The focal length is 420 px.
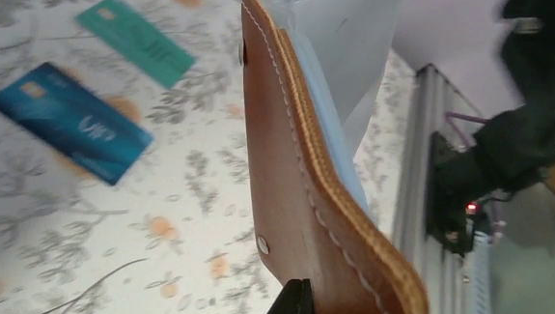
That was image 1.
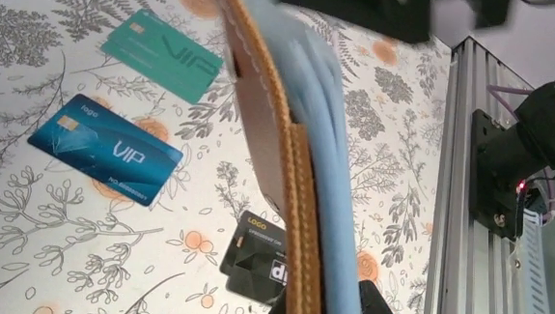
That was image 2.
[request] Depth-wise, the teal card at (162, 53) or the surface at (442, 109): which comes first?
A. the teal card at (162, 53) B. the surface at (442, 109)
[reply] A.
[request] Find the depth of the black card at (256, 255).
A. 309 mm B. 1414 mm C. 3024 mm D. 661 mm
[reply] A.
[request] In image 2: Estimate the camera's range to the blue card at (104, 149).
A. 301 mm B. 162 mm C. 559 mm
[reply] A.
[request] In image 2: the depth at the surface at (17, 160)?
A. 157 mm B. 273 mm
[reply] B.
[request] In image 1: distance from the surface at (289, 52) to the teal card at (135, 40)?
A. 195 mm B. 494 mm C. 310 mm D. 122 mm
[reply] C.
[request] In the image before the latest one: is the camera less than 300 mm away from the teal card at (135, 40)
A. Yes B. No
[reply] B.
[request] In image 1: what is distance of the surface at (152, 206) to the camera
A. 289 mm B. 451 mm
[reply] A.
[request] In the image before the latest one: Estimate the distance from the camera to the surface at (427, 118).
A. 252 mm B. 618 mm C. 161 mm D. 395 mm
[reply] B.
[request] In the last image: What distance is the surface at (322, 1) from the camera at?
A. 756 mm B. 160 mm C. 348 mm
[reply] B.
